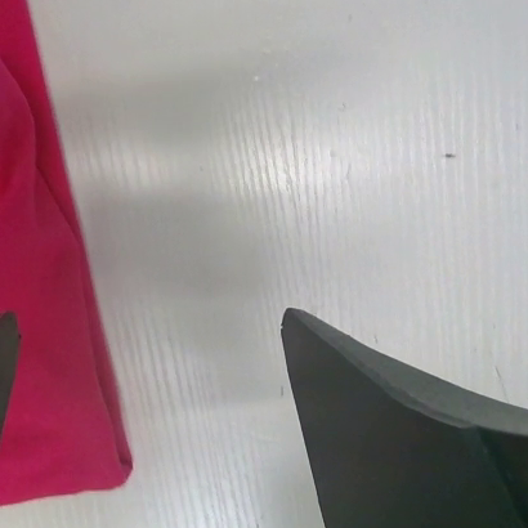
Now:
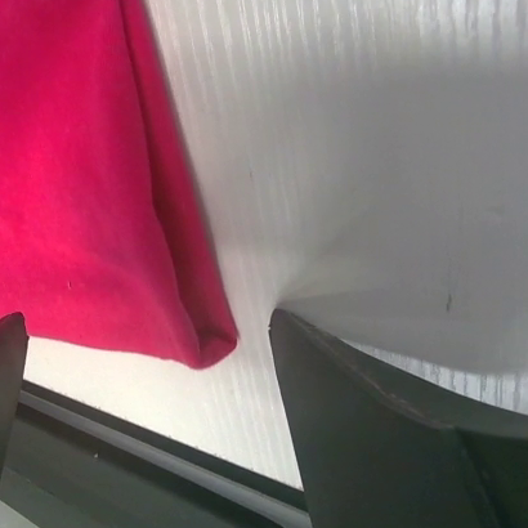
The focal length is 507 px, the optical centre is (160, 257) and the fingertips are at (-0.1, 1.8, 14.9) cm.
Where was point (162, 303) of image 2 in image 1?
[97, 438]
